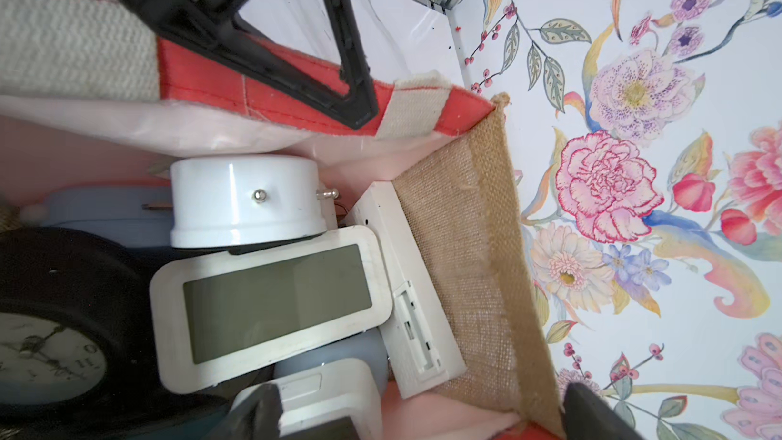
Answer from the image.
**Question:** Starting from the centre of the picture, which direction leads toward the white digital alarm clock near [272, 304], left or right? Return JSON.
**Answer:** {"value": "left"}

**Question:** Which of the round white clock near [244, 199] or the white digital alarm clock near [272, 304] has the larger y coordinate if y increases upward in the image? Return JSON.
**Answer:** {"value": "the round white clock"}

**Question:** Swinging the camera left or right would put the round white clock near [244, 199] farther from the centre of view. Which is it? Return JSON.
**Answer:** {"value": "right"}

